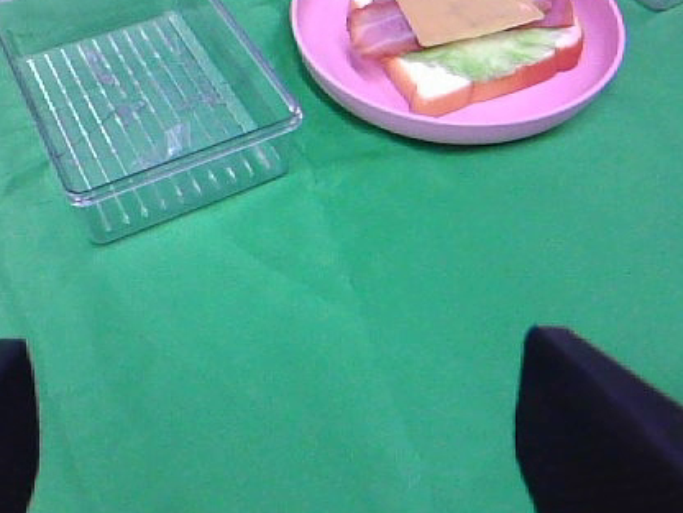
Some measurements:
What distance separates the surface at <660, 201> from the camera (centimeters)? 47.7 centimeters
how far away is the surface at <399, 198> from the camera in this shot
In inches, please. 18.4 inches
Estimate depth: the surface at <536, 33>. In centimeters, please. 51.6 centimeters
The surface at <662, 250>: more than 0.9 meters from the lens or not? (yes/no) No
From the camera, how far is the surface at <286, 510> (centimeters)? 36.1 centimeters
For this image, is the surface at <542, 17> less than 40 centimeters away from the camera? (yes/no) No
